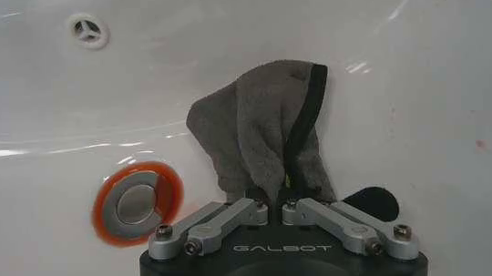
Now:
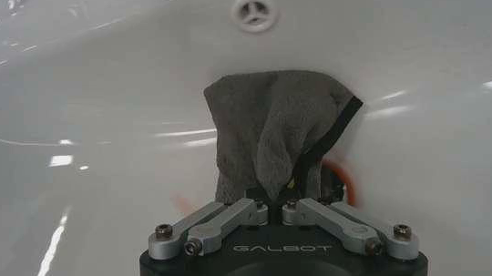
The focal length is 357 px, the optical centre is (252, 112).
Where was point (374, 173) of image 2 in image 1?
[188, 177]
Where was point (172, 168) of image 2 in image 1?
[12, 172]
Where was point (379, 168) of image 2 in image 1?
[193, 172]
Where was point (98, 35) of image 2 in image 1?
out of view
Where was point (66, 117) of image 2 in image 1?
out of view
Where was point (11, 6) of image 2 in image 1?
out of view
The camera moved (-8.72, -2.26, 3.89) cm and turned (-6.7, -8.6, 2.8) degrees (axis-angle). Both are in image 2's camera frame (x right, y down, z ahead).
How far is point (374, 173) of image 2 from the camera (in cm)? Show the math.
Match in image 1: (188, 177)
Lens distortion: small
With the camera's turn undone = (188, 177) rotated by (6.7, 8.6, -2.8) degrees = (245, 136)
Parallax in x = 245 - 374 = -129 px
Pixels from centre = 245 - 252 = -7 px
Depth = (focal length × move right - pixels from centre × move ahead) / parallax = (357 × (-8.72) - (-7) × 3.89) / (-129) = (-3113.04 - (-27.23)) / (-129) = -3085.81 / (-129) = 23.9 cm
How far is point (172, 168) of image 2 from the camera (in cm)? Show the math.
Match in image 1: (12, 172)
Lens distortion: small
With the camera's turn undone = (12, 172) rotated by (6.7, 8.6, -2.8) degrees = (88, 136)
Parallax in x = 88 - 172 = -84 px
Pixels from centre = 88 - 252 = -164 px
Depth = (focal length × move right - pixels from centre × move ahead) / parallax = (357 × (-8.72) - (-164) × 3.89) / (-84) = (-3113.04 - (-637.96)) / (-84) = -2475.08 / (-84) = 29.5 cm
